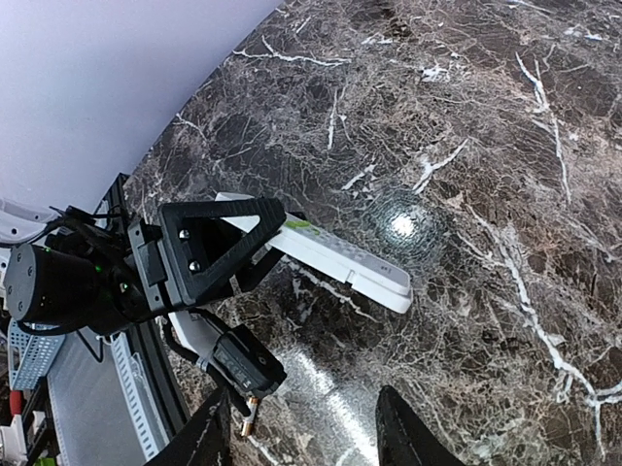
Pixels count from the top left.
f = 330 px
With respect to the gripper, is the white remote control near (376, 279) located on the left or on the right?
right
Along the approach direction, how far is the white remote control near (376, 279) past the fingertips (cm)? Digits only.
9.5
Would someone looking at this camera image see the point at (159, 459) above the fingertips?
no
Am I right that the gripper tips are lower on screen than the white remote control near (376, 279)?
yes
